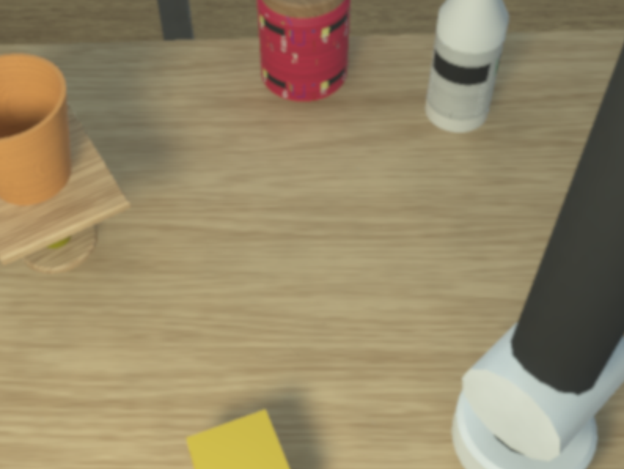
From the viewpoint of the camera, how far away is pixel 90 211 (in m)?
0.62

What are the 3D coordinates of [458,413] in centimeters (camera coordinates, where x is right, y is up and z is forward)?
(9.9, -12.2, 61.8)

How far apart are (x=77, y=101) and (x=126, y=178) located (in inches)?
4.64

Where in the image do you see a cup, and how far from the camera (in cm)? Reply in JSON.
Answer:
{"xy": [8, 110], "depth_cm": 63.1}

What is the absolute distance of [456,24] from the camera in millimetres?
730

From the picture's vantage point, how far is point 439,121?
81.8 centimetres

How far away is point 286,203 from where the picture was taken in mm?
768

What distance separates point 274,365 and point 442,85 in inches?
11.60

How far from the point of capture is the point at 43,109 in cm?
63.2

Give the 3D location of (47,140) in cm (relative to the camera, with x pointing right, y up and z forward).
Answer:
(-17.9, 6.3, 57.9)

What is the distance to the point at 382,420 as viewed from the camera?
648mm

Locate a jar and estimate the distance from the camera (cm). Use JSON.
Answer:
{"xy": [304, 25], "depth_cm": 76.2}

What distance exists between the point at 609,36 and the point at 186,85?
42.5cm

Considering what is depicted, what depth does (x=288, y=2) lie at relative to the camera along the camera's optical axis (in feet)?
2.46

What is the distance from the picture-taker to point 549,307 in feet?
1.55
